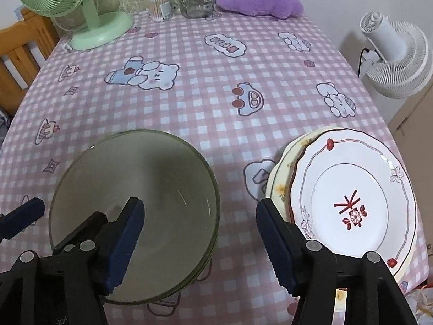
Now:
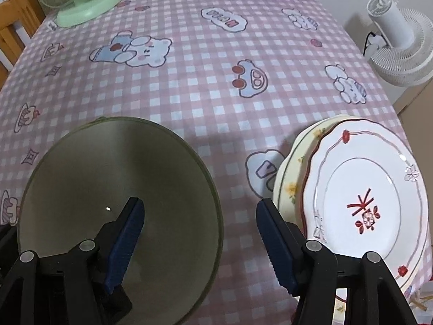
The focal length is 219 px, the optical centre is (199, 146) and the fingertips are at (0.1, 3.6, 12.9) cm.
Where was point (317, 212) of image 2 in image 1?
[303, 208]
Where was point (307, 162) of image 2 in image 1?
[294, 167]
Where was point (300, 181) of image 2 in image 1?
[288, 182]
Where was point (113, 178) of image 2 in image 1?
[132, 184]
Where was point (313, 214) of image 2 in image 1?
[299, 209]
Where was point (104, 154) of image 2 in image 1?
[125, 163]
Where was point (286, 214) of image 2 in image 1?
[281, 212]
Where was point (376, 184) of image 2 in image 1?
[362, 186]
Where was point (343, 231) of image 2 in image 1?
[331, 227]
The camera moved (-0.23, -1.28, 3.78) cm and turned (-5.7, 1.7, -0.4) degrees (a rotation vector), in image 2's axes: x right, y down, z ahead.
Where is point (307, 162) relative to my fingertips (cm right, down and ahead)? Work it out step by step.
Same point in image 1: (294, 167)
Lens distortion: too large to triangulate
Depth ≈ 16.0 cm
Right of the camera ≈ 8.7 cm
Down from the camera ≈ 1.3 cm
Offset = (right, down, depth) - fingertips = (8.7, 1.3, 16.0) - (0.1, 3.6, 12.9) = (8.6, -2.3, 3.1) cm
If I closed now, would that point be between the fingertips? no
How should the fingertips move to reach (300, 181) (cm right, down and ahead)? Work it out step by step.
Same point in image 1: (288, 182)
Lens distortion: noticeable, but triangulation still works here
With the camera's turn undone = (288, 182) rotated by (5.7, -1.7, 0.4) degrees = (279, 160)
Disparity in x = 279 - 300 = -21 px
Pixels from centre = 279 - 199 = 80 px
Depth = (focal length · move right - pixels from centre · move ahead) / disparity = (219 · (-0.23) - 80 · 3.78) / (-21) = (-50.37 - 302.4) / (-21) = -352.77 / (-21) = 16.8 cm
Right of the camera ≈ 8.4 cm
Down from the camera ≈ 2.9 cm
Offset = (right, down, depth) - fingertips = (8.4, 2.9, 16.8) - (0.1, 3.6, 12.9) = (8.3, -0.7, 3.9) cm
If I closed now, would that point be between the fingertips? no
